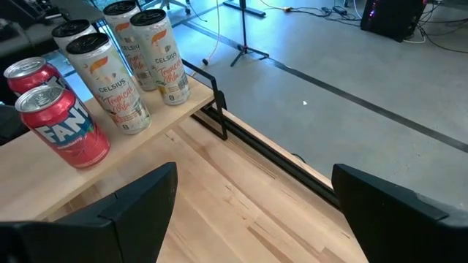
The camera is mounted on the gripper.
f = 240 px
For a person standing where the camera is and facing the same way, which hand, left or right, is nearer to the red can at (31,73)?
Options: right | left
-> left
Sliding a ruler held flat across the picture from its bottom edge upward, which of the silver can at (75,28) or the red can at (31,73) does the ruler reach first?
Options: the red can | the silver can
-> the red can
